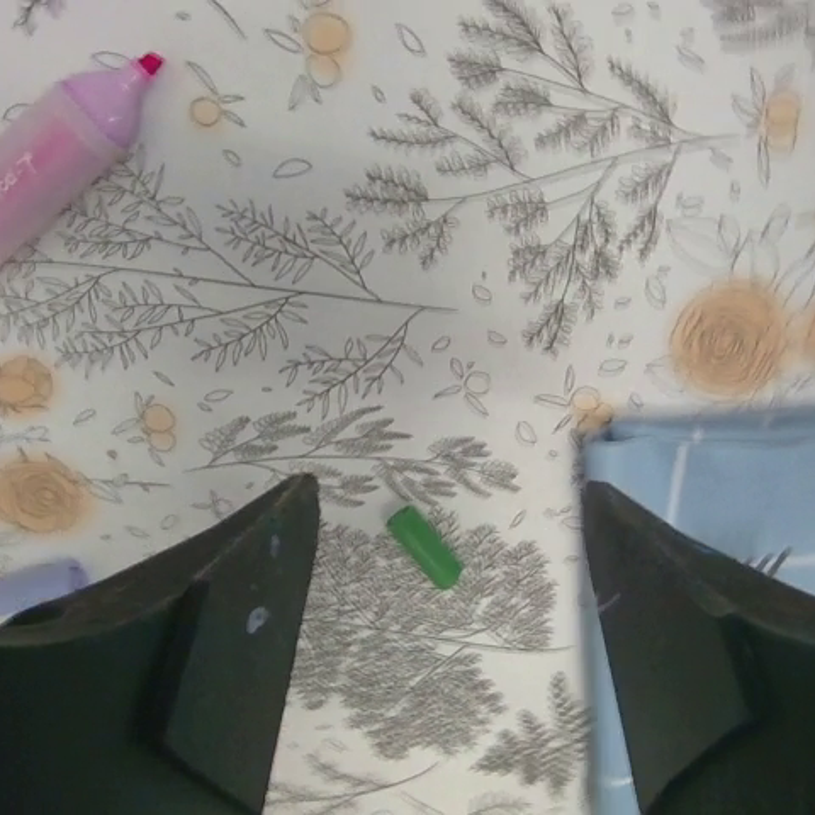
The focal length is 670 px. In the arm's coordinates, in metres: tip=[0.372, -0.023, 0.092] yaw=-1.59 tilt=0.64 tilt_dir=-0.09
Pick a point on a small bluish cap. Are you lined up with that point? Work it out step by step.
Small bluish cap: at (36, 584)
Where the gripper would land if lowered vertically: (439, 413)
Gap right in the picture ≈ -0.144 m
Gap up in the picture ≈ -0.063 m
Picture right, in the arm's axes = (cos(yaw), sin(yaw)) = (cos(-1.59), sin(-1.59)) = (-0.019, -1.000)
Picture up, in the arm's axes = (-sin(yaw), cos(yaw)) = (1.000, -0.019)
Move = gap right * picture right + gap up * picture up = -0.144 * (-0.019, -1.000) + (-0.063) * (1.000, -0.019) = (-0.060, 0.145) m
New position = tip + move = (0.372, -0.023) + (-0.060, 0.145) = (0.312, 0.122) m
Length of the move = sqrt((-0.060)^2 + 0.145^2) = 0.157 m
Lined up (within 0.02 m)? 0.157 >= 0.02, so no
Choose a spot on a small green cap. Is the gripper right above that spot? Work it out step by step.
Small green cap: at (406, 525)
Where the gripper would land if lowered vertically: (439, 413)
Gap right in the picture ≈ -0.012 m
Gap up in the picture ≈ -0.039 m
Picture right, in the arm's axes = (cos(yaw), sin(yaw)) = (cos(-1.59), sin(-1.59)) = (-0.019, -1.000)
Picture up, in the arm's axes = (-sin(yaw), cos(yaw)) = (1.000, -0.019)
Move = gap right * picture right + gap up * picture up = -0.012 * (-0.019, -1.000) + (-0.039) * (1.000, -0.019) = (-0.039, 0.013) m
New position = tip + move = (0.372, -0.023) + (-0.039, 0.013) = (0.333, -0.010) m
Length of the move = sqrt((-0.039)^2 + 0.013^2) = 0.041 m
Lined up (within 0.02 m)? 0.041 >= 0.02, so no
